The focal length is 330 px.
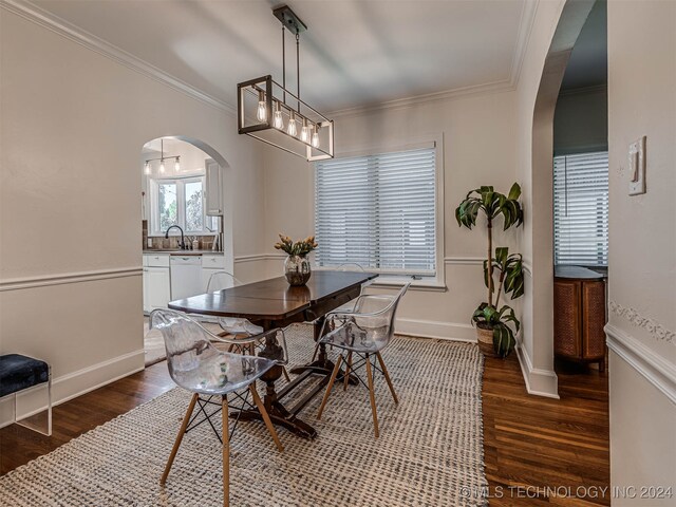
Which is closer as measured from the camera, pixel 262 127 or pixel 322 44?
pixel 262 127

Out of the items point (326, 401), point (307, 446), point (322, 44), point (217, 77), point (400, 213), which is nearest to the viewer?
point (307, 446)

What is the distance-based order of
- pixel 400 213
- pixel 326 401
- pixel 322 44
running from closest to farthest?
1. pixel 326 401
2. pixel 322 44
3. pixel 400 213

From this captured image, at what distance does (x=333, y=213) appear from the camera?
4.43 m

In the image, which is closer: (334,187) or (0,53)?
(0,53)

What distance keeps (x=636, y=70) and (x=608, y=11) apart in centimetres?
32

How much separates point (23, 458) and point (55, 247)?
1.36 m

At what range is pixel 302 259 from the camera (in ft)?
8.52

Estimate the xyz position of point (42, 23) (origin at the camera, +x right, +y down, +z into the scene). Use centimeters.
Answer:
(-206, -161, 233)

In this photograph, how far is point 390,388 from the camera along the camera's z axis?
2.34 meters

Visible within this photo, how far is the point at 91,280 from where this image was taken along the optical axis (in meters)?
2.66

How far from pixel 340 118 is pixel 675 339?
13.5ft

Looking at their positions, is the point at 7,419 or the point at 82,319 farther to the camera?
the point at 82,319

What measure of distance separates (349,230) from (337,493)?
3.13m

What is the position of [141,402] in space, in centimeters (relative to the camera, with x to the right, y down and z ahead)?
(-145, 110, 246)

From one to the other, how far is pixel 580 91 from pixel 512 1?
1.77 meters

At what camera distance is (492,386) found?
2645 millimetres

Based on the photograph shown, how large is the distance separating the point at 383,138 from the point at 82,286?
3.36 meters

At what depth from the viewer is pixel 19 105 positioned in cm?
222

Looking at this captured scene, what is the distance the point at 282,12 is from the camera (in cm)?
227

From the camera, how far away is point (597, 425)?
2072 mm

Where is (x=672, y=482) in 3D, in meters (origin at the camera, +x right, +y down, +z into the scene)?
(0.73, 0.50, 0.73)

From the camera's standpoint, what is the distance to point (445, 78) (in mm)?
3393
